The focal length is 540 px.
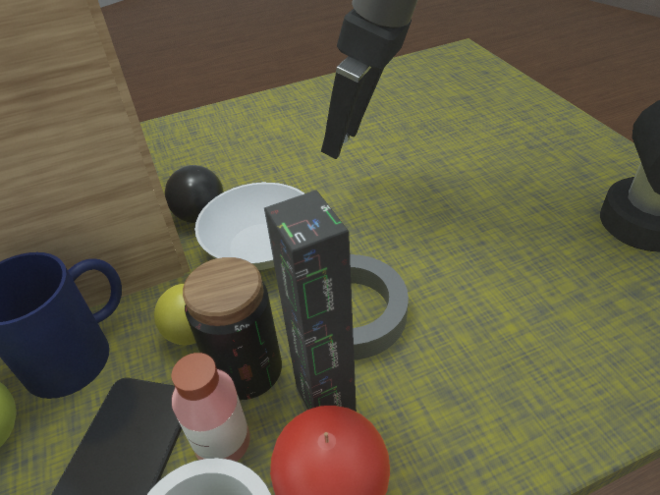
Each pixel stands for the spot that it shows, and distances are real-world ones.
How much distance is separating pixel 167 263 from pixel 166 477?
0.24 m

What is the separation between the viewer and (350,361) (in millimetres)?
398

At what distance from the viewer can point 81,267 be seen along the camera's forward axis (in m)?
0.47

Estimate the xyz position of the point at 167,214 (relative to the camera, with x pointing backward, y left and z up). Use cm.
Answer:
(-52.3, 15.8, 3.2)

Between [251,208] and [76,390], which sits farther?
[251,208]

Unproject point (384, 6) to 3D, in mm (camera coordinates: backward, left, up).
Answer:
(-449, -45, 200)

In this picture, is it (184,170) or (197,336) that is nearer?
(197,336)

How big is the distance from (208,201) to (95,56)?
221mm

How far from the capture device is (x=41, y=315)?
41.6 centimetres

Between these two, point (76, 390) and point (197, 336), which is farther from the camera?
point (76, 390)

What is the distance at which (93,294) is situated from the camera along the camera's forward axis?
542mm

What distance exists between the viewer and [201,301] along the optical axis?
39.2 centimetres

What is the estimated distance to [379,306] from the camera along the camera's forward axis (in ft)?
1.74

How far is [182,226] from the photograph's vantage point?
63.5 cm

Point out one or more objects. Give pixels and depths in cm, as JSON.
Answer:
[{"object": "ball", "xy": [192, 192], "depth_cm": 59.0}, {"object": "jar", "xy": [234, 323], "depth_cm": 39.6}, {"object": "bottle", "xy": [208, 409], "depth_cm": 37.2}, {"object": "mug", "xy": [48, 334], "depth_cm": 42.9}]

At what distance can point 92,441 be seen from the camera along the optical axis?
17.16 inches

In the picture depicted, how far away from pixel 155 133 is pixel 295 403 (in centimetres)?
49.9

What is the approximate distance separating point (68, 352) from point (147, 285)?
0.413ft
